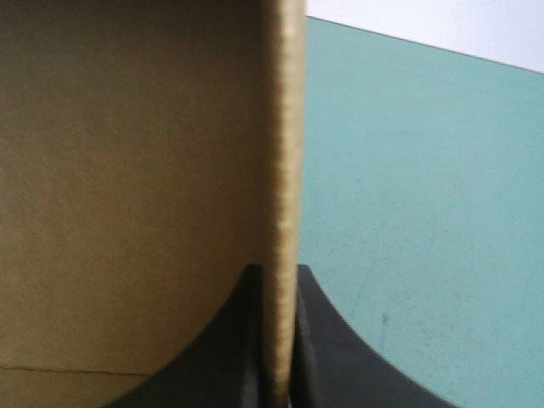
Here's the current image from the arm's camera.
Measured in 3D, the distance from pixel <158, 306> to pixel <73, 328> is 1.7 inches.
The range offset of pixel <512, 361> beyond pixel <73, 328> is 8.6 inches.
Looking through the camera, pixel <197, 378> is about 2.6 inches away.
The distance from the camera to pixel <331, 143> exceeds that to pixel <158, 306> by 11.4 inches.
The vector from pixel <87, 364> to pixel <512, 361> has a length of 15.8 inches.
